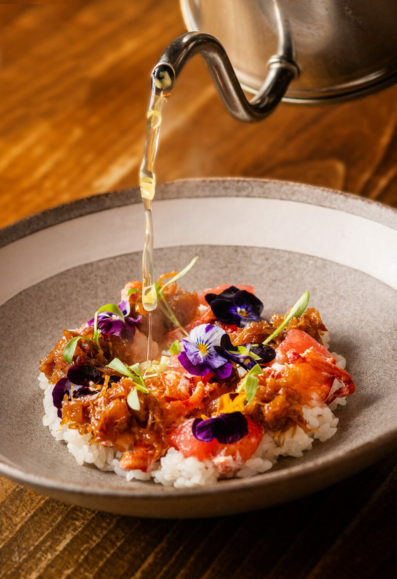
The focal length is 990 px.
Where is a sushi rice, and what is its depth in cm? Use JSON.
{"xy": [191, 464], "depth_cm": 44.2}
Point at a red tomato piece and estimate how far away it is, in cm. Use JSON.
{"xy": [214, 447], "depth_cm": 45.0}
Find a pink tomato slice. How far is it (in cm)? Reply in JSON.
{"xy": [302, 344], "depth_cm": 49.2}
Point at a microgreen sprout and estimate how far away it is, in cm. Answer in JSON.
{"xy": [163, 299], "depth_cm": 53.2}
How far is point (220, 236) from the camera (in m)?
0.608
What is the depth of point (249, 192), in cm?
61.3
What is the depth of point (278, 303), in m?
0.570
